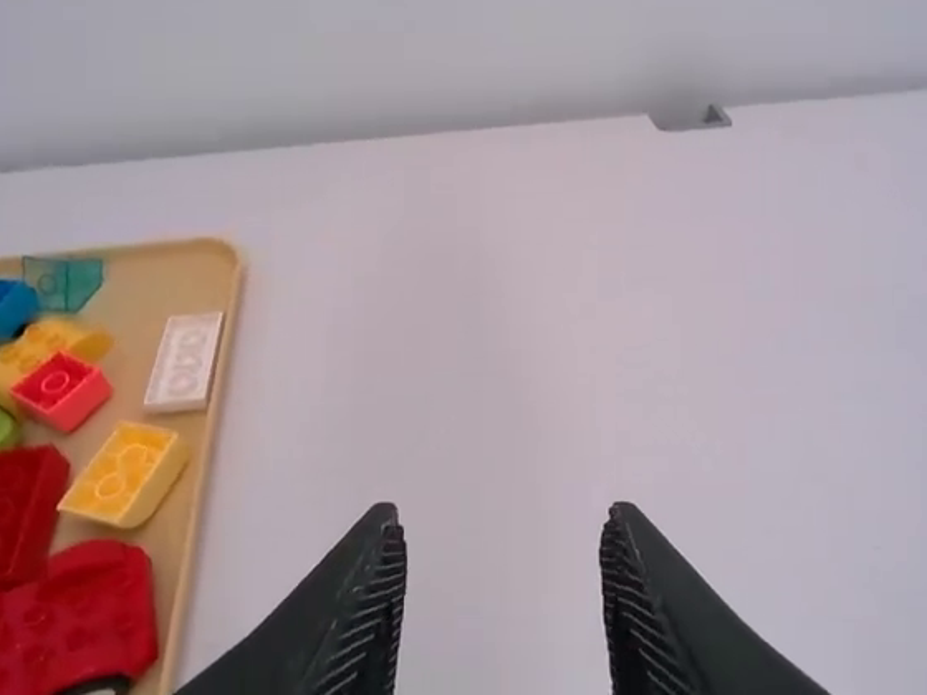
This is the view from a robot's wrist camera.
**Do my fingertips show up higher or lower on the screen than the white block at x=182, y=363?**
Lower

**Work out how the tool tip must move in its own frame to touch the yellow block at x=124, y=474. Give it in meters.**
0.174 meters to the left / 0.129 meters down / 0.163 meters forward

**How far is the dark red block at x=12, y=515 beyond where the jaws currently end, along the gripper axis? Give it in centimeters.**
14.3 centimeters

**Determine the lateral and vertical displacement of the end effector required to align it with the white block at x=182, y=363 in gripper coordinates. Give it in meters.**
0.178 meters to the left / 0.117 meters down

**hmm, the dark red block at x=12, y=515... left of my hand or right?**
Left

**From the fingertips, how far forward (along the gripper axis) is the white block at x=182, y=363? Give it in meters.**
0.240 meters

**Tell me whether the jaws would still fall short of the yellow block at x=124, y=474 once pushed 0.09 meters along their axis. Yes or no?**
Yes

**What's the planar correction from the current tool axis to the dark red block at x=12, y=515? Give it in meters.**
0.216 meters to the left / 0.136 meters down

